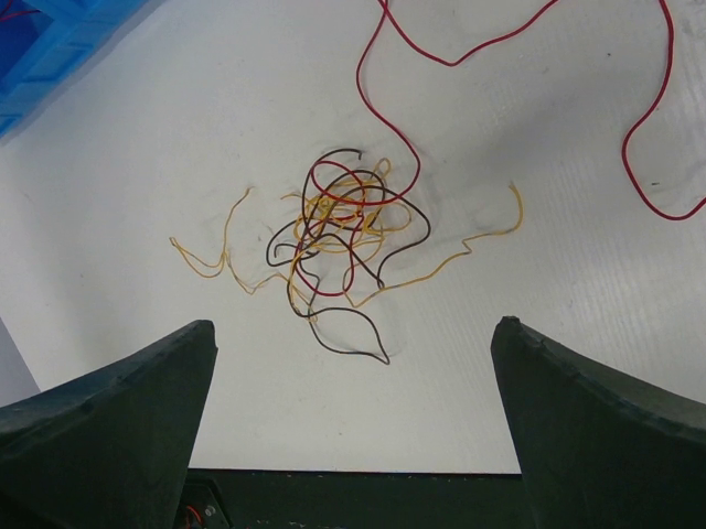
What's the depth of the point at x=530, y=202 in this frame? 28.5 cm
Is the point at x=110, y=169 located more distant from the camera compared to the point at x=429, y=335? yep
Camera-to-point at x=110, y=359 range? 60.5 cm
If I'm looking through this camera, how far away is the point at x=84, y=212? 52.6 cm
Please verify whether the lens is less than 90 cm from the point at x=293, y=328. yep
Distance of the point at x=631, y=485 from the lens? 7.3 cm
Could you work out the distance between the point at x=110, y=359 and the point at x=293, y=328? 32.4 cm
